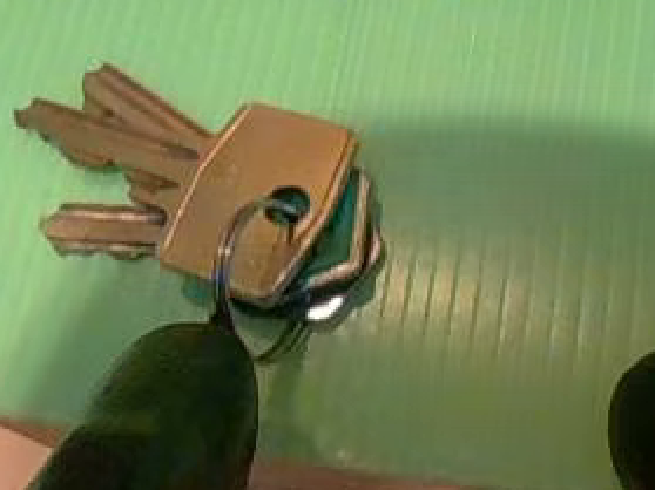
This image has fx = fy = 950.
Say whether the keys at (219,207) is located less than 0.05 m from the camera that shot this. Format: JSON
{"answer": false}
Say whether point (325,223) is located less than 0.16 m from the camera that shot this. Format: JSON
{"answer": true}
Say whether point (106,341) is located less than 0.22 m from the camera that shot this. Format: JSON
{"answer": true}
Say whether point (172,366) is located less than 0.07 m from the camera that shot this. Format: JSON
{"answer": false}
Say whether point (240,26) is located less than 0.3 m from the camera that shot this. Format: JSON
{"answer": true}
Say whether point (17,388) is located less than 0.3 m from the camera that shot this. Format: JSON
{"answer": true}
